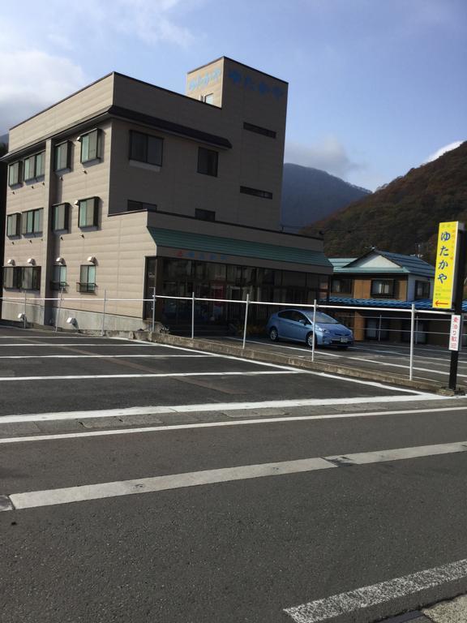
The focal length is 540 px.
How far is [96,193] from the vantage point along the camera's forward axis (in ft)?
91.5

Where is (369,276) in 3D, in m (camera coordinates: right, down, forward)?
(11.16, -2.90, 44.28)

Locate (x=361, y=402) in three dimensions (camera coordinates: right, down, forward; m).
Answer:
(2.31, 1.65, 9.77)

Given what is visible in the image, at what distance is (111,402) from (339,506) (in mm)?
4856

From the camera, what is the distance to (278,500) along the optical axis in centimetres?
455

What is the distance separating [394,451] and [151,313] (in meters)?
18.3

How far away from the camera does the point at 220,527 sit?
396 centimetres

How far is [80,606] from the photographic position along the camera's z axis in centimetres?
291

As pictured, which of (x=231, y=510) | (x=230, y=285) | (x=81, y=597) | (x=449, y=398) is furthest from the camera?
(x=230, y=285)

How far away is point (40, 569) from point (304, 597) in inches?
62.3

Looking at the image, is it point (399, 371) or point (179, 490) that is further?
point (399, 371)

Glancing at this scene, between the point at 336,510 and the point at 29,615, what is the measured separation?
2474 millimetres

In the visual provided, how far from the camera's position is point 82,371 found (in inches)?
444

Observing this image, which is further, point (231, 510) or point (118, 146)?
point (118, 146)

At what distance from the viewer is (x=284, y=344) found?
22.1 metres

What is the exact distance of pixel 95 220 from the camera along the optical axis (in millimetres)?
27500

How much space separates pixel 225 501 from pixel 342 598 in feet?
4.89

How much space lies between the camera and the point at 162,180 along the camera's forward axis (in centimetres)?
2862

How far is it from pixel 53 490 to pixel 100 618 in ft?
6.25

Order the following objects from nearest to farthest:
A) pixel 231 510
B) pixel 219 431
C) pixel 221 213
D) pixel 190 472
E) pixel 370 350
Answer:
pixel 231 510, pixel 190 472, pixel 219 431, pixel 370 350, pixel 221 213

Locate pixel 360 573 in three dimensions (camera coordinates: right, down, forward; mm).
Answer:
(808, 1665, 3432)

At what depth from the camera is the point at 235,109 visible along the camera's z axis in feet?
104

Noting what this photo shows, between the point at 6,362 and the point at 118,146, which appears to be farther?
the point at 118,146
